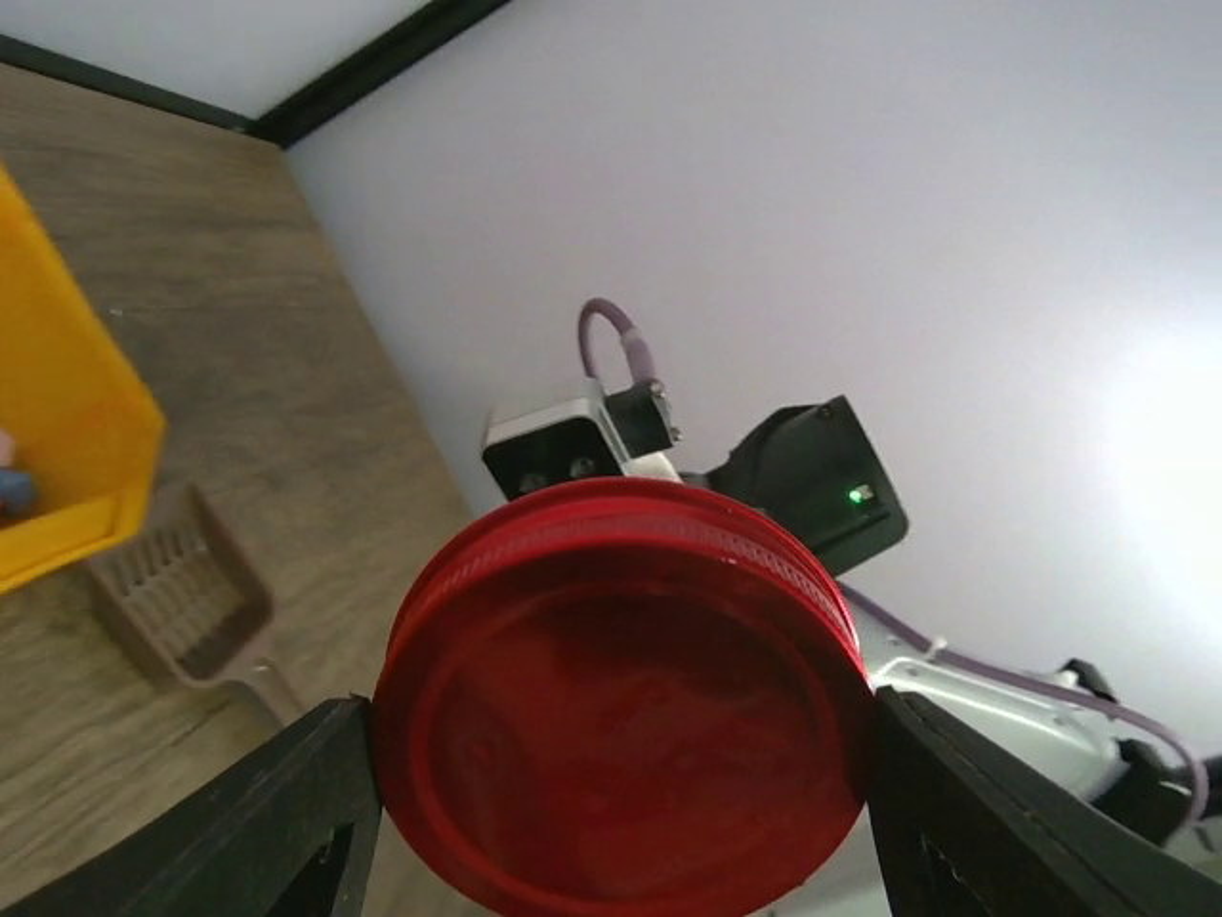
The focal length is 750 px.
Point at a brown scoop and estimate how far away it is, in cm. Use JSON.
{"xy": [184, 602], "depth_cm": 41.1}
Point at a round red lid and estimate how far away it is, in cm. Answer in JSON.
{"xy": [621, 698], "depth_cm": 8.8}
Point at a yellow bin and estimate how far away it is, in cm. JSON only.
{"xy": [83, 419], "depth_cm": 34.5}
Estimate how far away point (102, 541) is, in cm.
34.6
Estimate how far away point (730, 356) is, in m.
0.76
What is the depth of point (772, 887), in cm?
9.5
